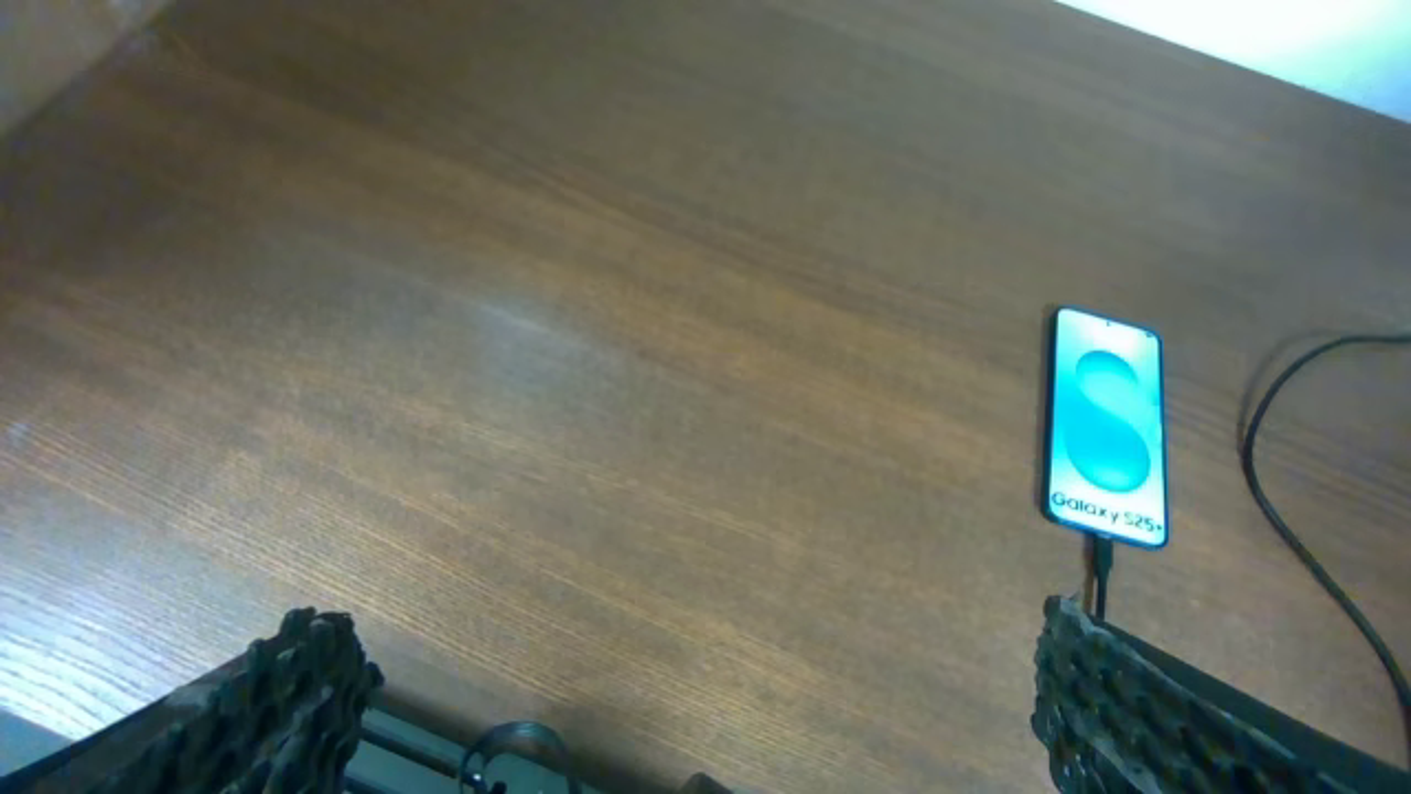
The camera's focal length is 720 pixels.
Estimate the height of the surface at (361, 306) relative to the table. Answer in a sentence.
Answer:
It's 0 centimeters up.
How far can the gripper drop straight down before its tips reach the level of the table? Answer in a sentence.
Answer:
The tips are 29 centimeters up.
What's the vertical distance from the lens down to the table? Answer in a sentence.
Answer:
It's 39 centimeters up.
